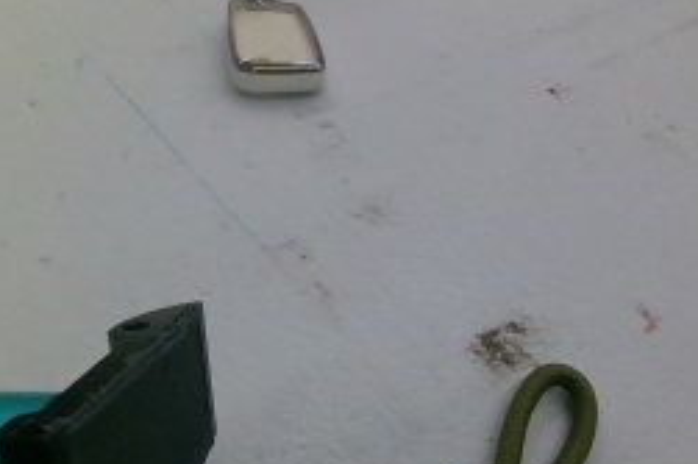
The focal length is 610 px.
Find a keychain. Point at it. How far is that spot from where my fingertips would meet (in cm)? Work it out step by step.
Where the fingertips would meet: pixel (457, 342), depth ≈ 11.4 cm
Keychain: pixel (276, 56), depth ≈ 25.9 cm
Forward = object depth - fingertip depth = 25.9 - 11.4 = 14.5 cm
Right of the fingertips ≈ -6.5 cm
Down from the fingertips ≈ -11.3 cm
Total distance = √(forward² + right² + down²) = √(14.5² + (-6.5)² + (-11.3)²) = 19.5 cm
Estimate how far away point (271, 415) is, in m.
0.174
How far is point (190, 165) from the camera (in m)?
0.233
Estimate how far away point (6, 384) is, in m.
0.170
